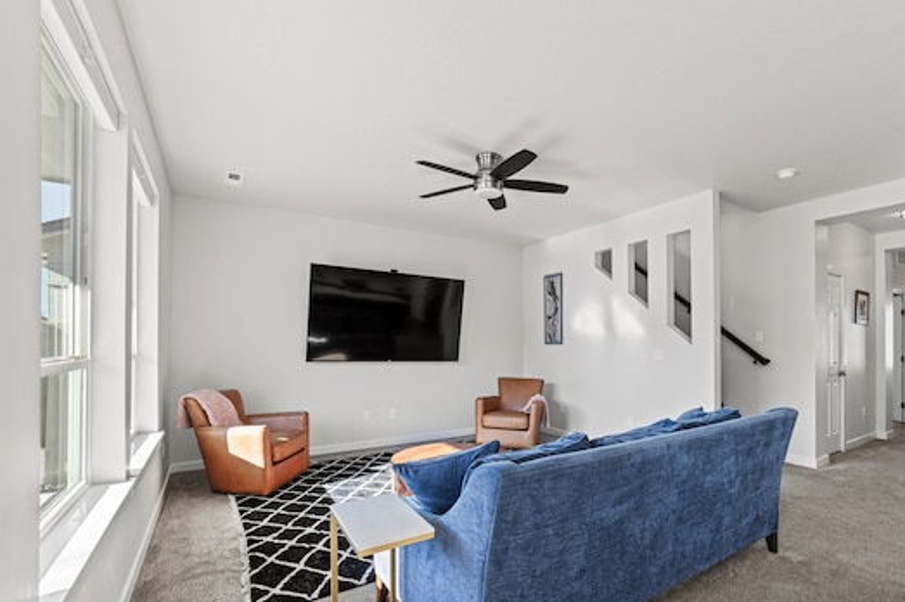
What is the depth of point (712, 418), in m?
2.537
